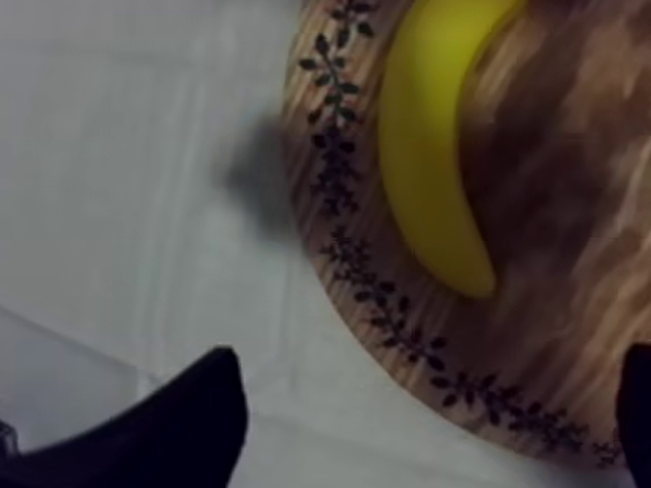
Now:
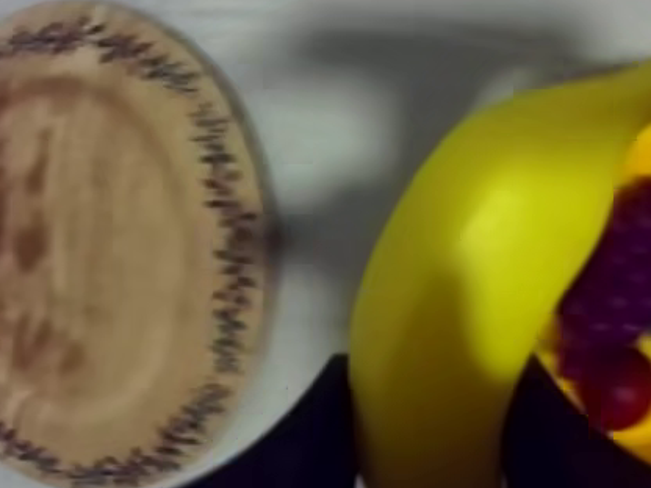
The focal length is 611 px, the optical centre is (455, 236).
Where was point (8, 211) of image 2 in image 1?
[589, 61]
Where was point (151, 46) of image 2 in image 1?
out of view
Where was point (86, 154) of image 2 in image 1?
out of view
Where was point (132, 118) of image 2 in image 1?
out of view
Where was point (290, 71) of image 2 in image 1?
out of view
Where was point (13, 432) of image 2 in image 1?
[509, 389]
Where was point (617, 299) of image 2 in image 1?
out of view
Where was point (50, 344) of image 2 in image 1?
[627, 266]
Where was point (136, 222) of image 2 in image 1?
out of view
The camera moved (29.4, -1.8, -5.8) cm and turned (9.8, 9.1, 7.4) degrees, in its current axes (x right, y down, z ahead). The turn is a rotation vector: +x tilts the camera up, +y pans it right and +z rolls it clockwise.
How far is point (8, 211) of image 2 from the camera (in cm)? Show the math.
In image 1: (589, 61)
Lens distortion: too large to triangulate
Estimated depth ≈ 31.1 cm
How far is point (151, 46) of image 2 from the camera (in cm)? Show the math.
In image 1: out of view, so can't triangulate
Estimated depth ≈ 29.9 cm
